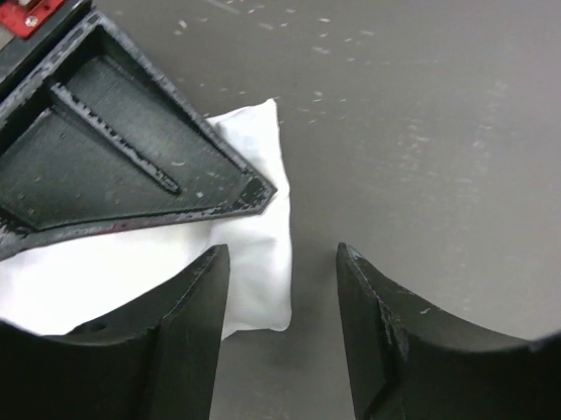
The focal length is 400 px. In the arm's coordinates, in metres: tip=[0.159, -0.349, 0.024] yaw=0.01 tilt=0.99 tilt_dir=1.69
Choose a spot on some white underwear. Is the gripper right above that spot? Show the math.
White underwear: pixel (258, 265)
Going straight down, the gripper lands at: (281, 255)
Error right in the picture ≈ -0.009 m
Error up in the picture ≈ -0.003 m
Picture right, in the arm's axes = (cos(yaw), sin(yaw)) = (cos(0.01), sin(0.01)) = (1.000, 0.010)
Picture up, in the arm's axes = (-sin(yaw), cos(yaw)) = (-0.010, 1.000)
Move = error right × picture right + error up × picture up = -0.009 × (1.000, 0.010) + (-0.003) × (-0.010, 1.000) = (-0.009, -0.003) m
Target = tip + move = (0.159, -0.349) + (-0.009, -0.003) = (0.150, -0.352) m
Length of the move = √((-0.009)² + (-0.003)²) = 0.009 m
Lined up (within 0.02 m)? 0.009 < 0.02, so yes
